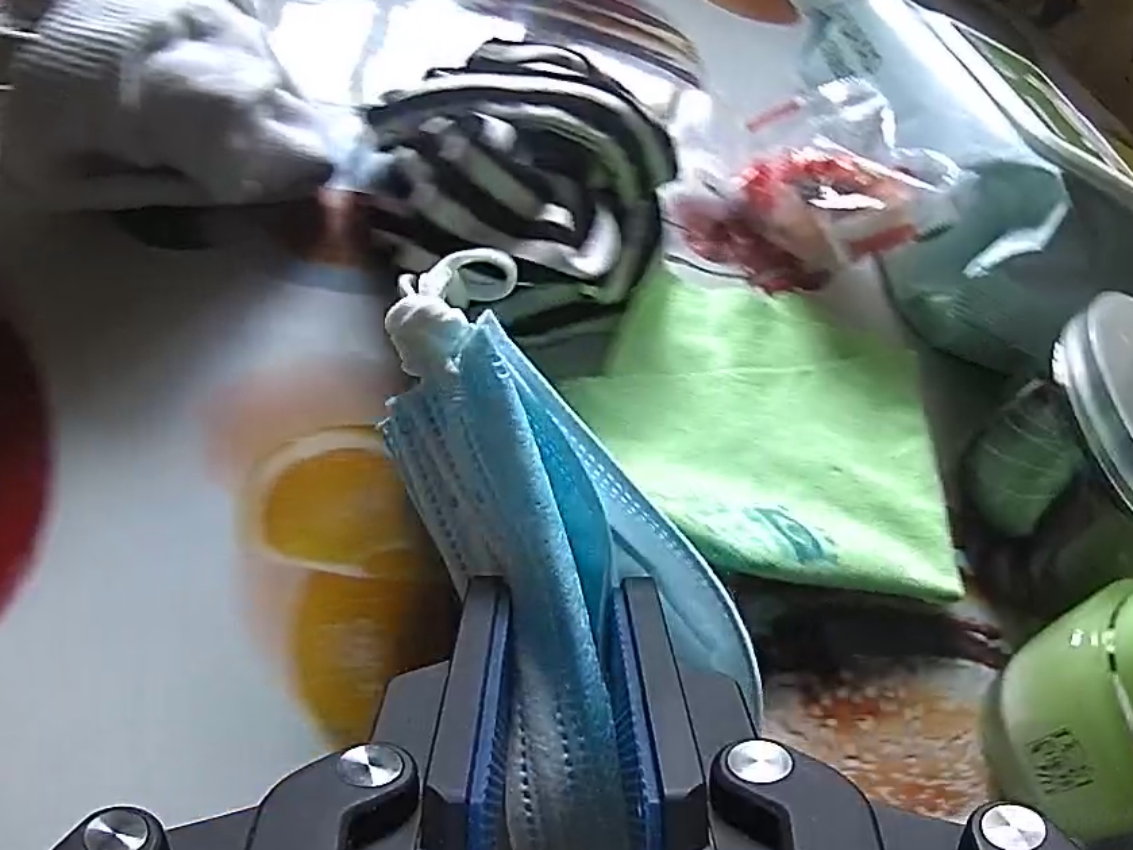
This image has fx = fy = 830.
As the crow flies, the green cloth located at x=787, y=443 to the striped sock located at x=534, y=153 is 9 centimetres.
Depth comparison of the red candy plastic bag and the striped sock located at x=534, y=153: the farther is the red candy plastic bag.
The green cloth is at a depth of 19 centimetres.
